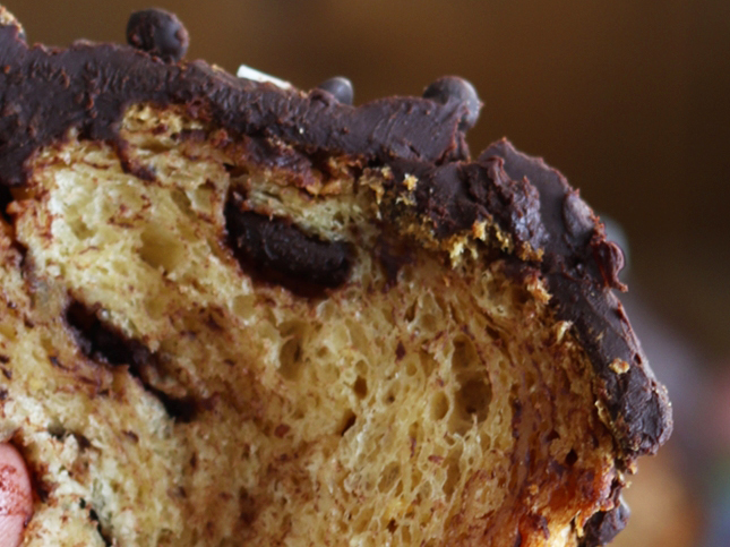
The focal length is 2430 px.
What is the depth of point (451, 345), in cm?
23.4
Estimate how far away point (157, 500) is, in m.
0.251
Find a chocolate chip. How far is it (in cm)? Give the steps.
Location: (285, 253)
Edge pixels: (225, 225), (348, 278)
Size in the image = √((348 − 225)² + (278 − 225)²) = 134 px
Physical size ≈ 1.3 cm
Depth = focal length × physical size / size in the image = 2430 × 1.3 / 134 = 23.6 cm
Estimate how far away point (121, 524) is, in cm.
25.0
